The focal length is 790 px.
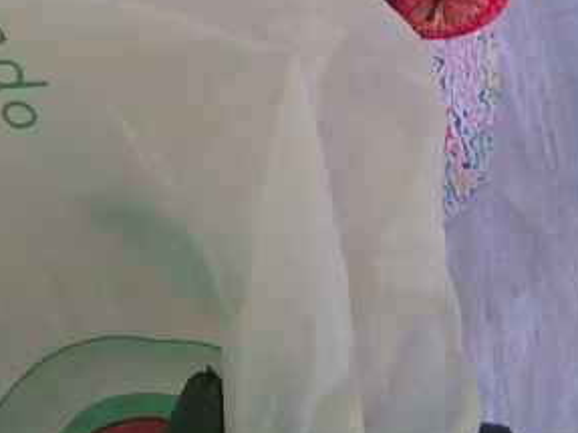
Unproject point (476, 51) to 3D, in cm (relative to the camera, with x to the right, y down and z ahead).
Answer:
(12.5, -11.1, 53.4)

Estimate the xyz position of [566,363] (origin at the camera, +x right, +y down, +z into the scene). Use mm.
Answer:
(197, 103, 594)

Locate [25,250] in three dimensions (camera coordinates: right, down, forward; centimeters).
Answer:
(-6.2, 0.8, 18.3)

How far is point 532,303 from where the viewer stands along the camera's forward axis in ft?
1.849

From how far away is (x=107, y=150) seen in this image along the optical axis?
198 millimetres

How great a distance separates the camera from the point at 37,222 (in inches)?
7.33

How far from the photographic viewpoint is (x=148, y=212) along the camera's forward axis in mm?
190

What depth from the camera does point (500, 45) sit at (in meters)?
0.586

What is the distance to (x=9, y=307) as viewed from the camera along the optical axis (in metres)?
0.177

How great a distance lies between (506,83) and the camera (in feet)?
1.920

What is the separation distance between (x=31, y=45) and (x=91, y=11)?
0.021m

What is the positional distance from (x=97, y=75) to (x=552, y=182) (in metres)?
0.490

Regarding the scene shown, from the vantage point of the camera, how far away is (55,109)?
0.653 feet

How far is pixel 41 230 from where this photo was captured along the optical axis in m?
0.186
